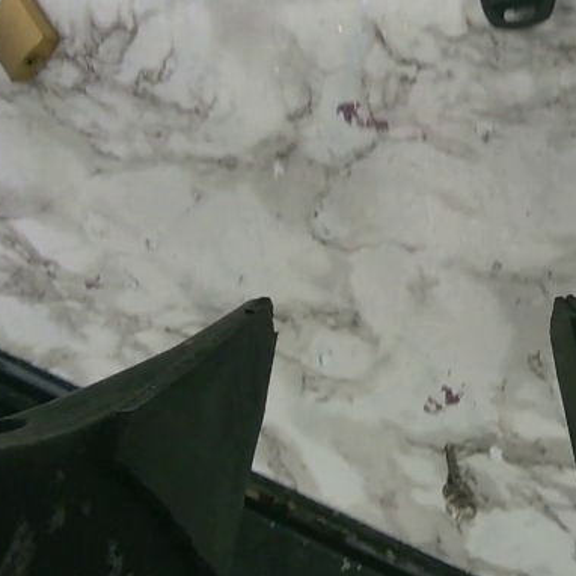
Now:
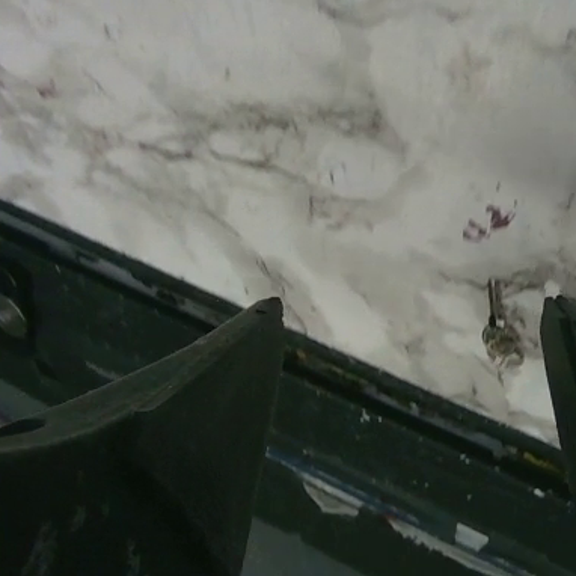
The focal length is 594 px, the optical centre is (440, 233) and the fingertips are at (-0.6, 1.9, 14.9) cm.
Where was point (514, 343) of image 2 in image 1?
[468, 498]
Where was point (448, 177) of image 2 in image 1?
[411, 363]
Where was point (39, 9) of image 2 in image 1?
[96, 224]
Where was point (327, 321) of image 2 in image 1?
[315, 478]
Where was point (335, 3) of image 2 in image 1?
[325, 235]
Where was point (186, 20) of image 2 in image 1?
[211, 239]
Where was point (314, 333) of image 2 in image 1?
[303, 489]
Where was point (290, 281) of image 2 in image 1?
[285, 443]
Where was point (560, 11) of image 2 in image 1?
[486, 249]
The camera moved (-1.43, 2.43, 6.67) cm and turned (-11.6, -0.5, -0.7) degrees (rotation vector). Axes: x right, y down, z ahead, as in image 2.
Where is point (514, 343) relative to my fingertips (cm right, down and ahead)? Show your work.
Match in image 1: (468, 498)
Lens distortion: small
With the camera's turn undone = (468, 498) rotated by (11.6, 0.5, 0.7) degrees = (469, 364)
Shift in x = 469 - 514 = -45 px
Pixels from centre = 469 - 440 = 29 px
Depth = (focal length × move right - pixels from centre × move ahead) / shift = (594 × (-1.43) - 29 × 6.67) / (-45) = (-849.42 - 193.43) / (-45) = -1042.85 / (-45) = 23.2 cm
Right of the camera = (x - centre x) × depth / focal length = (514 - 440) × 23.2 / 594 = 2.9 cm
Down from the camera = (y - centre y) × depth / focal length = (343 - 233) × 23.2 / 594 = 4.3 cm
Offset = (right, down, depth) - fingertips = (2.9, 4.3, 23.2) - (-0.6, 1.9, 14.9) = (3.5, 2.4, 8.3) cm
Would closing now pinch that exact spot? no
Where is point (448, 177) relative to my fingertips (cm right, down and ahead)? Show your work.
Match in image 1: (411, 363)
Lens distortion: small
With the camera's turn undone = (411, 363) rotated by (11.6, 0.5, 0.7) degrees = (416, 240)
Shift in y = 240 - 177 = 63 px
Pixels from centre = 240 - 233 = 7 px
Depth = (focal length × move down - pixels from centre × move ahead) / shift = (594 × 2.43 - 7 × 6.67) / 63 = (1443.42 - 46.69) / 63 = 1396.73 / 63 = 22.2 cm
Right of the camera = (x - centre x) × depth / focal length = (448 - 440) × 22.2 / 594 = 0.3 cm
Down from the camera = (y - centre y) × depth / focal length = (177 - 233) × 22.2 / 594 = -2.1 cm
Offset = (right, down, depth) - fingertips = (0.3, -2.1, 22.2) - (-0.6, 1.9, 14.9) = (0.9, -4.0, 7.3) cm
Would closing now pinch that exact spot? no
